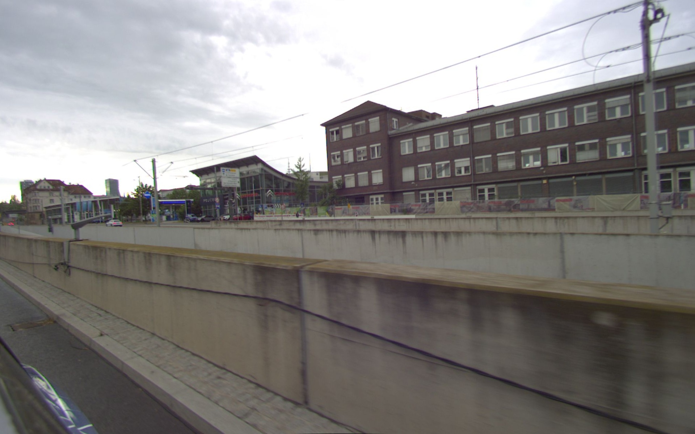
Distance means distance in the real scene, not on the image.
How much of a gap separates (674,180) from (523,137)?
13921 mm

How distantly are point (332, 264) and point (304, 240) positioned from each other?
1874 mm

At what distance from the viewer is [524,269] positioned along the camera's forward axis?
10241 mm

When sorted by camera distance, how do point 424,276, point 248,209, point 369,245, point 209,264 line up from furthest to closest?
point 248,209 → point 209,264 → point 369,245 → point 424,276

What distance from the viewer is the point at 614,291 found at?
29.3 ft

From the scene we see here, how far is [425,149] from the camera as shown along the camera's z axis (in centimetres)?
4967

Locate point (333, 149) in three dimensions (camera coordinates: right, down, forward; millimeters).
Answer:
(-1473, -10481, 59110)

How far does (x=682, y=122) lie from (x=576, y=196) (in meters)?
10.5

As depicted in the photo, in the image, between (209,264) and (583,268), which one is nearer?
(583,268)

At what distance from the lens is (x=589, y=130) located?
3727 cm

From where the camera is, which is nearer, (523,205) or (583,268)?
(583,268)

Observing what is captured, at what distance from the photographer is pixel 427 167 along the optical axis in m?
49.5

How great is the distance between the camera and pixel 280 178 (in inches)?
2948

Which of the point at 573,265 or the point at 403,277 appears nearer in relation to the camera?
the point at 573,265

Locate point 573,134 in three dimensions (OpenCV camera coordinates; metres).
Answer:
(24.52, -8.37, 38.22)

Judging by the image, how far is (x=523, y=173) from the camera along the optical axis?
4156 cm

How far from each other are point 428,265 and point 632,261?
5421 millimetres

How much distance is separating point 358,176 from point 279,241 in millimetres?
39602

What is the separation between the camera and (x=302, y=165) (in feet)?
241

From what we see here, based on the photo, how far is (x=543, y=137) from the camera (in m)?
40.1

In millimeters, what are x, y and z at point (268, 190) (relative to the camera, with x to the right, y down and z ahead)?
(-14778, -5031, 72631)

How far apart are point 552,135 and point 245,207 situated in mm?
55858

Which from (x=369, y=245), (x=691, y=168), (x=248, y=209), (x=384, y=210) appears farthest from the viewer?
(x=248, y=209)
